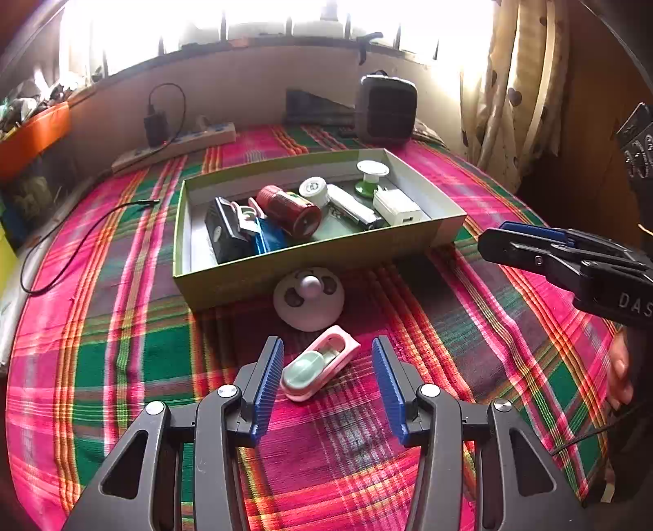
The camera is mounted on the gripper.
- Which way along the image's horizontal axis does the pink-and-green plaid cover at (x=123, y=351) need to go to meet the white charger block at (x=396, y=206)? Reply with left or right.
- Right
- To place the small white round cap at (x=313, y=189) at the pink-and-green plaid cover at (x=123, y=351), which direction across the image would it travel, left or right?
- Left
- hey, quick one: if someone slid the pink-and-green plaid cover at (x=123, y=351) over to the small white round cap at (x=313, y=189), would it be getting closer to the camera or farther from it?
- Farther
